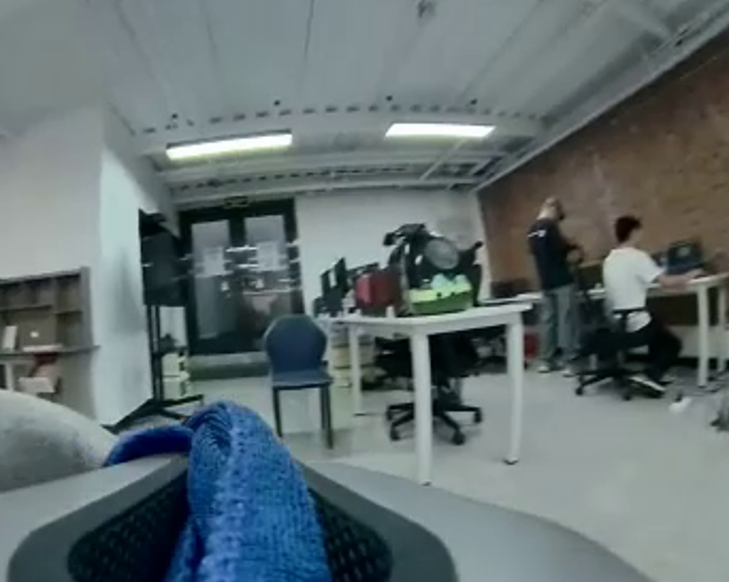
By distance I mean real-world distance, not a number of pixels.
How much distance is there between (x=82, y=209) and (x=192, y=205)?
272.2 cm

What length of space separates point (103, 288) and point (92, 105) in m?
1.703

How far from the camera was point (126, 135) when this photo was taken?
243.6cm

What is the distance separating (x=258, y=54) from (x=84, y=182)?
5.897 ft

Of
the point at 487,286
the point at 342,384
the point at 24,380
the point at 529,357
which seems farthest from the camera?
the point at 487,286

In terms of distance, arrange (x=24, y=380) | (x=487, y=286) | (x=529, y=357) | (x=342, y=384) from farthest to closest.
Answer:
(x=487, y=286) → (x=529, y=357) → (x=342, y=384) → (x=24, y=380)

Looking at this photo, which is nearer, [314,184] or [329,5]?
[329,5]

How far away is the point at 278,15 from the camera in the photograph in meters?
1.891

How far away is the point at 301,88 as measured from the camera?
280.6cm

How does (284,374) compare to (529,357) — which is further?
(529,357)

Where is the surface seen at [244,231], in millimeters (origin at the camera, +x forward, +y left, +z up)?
(4662, 1796, 943)

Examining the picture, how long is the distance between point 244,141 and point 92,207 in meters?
1.499

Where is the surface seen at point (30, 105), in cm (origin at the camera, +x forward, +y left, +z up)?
(155.3, 269.6, 174.0)

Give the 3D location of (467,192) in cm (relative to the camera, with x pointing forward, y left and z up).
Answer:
(569.6, -181.4, 164.1)

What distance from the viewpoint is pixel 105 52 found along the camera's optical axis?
1.541 m

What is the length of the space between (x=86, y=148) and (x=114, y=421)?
2.309 m

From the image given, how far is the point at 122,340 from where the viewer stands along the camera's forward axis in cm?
212.6

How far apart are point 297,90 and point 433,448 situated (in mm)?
3158

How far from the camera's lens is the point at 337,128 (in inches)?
131.67

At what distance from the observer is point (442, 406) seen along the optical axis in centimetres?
230.4

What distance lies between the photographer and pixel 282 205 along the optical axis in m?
4.877

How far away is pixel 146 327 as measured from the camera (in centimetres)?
265.2
